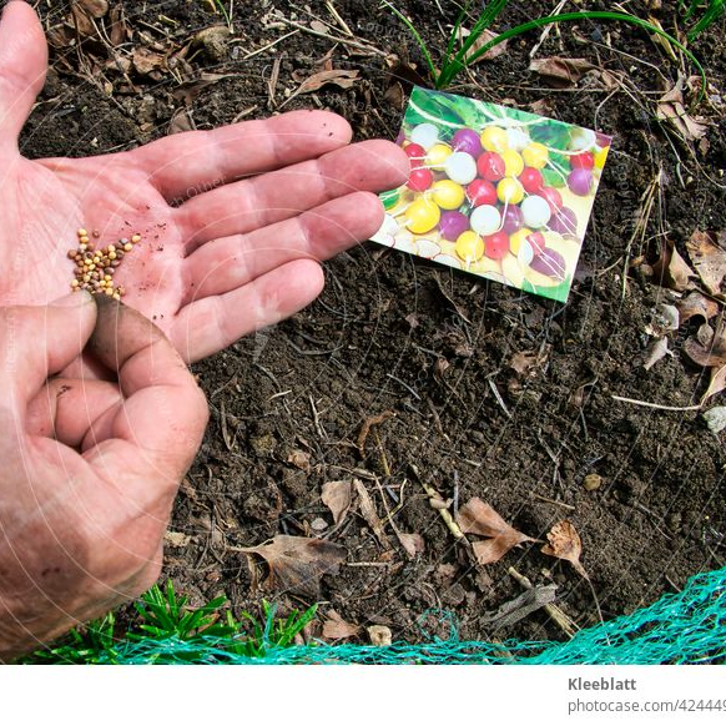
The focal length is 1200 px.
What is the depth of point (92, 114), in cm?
47.0
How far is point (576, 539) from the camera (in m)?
0.44
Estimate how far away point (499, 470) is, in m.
0.45
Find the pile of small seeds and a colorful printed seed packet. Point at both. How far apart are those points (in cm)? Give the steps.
Pile of small seeds: at (99, 263), depth: about 43.9 cm
Colorful printed seed packet: at (494, 192), depth: about 47.9 cm
Offset across the image: about 15.6 cm
Depth offset = 47.9 - 43.9 = 4.0 cm
Straight-line distance = sqrt(offset across the image^2 + depth offset^2) = sqrt(15.6^2 + 4.0^2) = 16.1 cm
